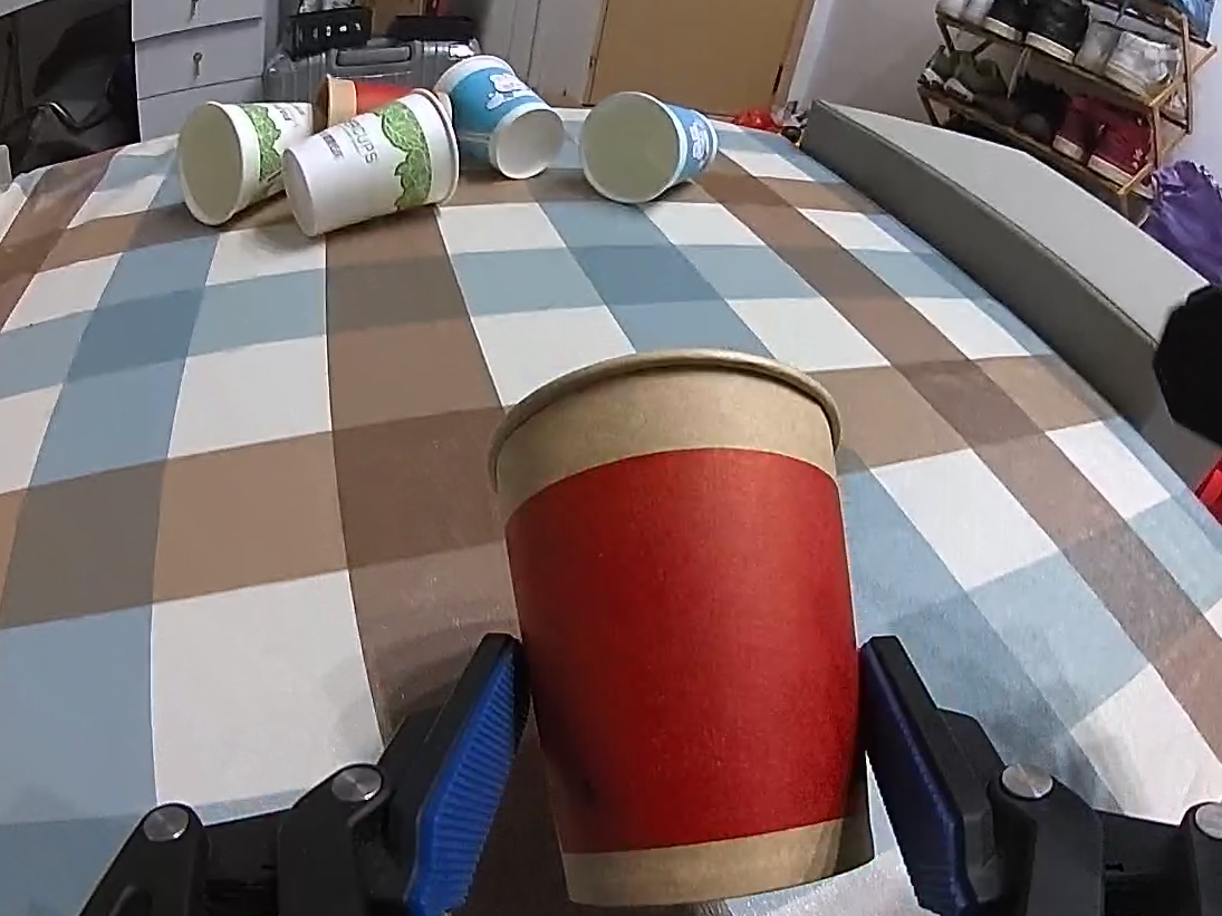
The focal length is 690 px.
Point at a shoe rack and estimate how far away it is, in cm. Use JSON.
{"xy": [1165, 112], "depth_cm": 103.6}
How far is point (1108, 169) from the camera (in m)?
1.116
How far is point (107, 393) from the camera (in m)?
0.201
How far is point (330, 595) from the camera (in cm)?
17.3
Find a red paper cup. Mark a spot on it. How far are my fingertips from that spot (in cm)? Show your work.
Where the fingertips would meet: pixel (689, 659), depth ≈ 13.1 cm
Red paper cup: pixel (669, 494), depth ≈ 10.3 cm
Forward = object depth - fingertip depth = 10.3 - 13.1 = -2.8 cm
Right of the fingertips ≈ -0.3 cm
Down from the fingertips ≈ -3.3 cm
Straight-line distance = sqrt(forward^2 + right^2 + down^2) = sqrt((-2.8)^2 + (-0.3)^2 + (-3.3)^2) = 4.3 cm
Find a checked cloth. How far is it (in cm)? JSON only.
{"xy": [147, 519], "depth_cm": 17.0}
